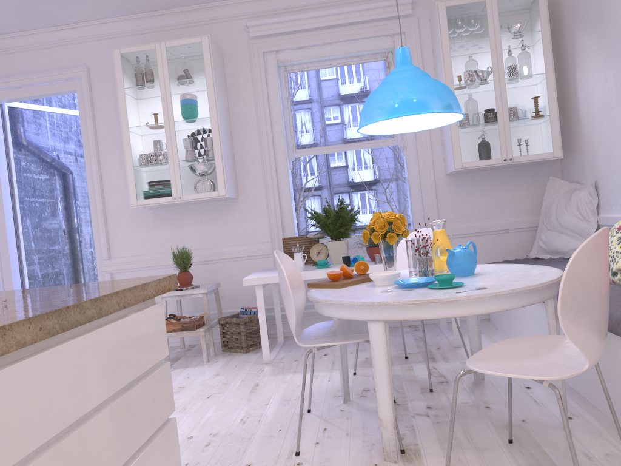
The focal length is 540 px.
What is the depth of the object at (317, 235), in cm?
427.5
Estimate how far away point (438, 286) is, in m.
2.197
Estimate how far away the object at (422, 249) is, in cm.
250.5
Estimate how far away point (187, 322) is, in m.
4.044
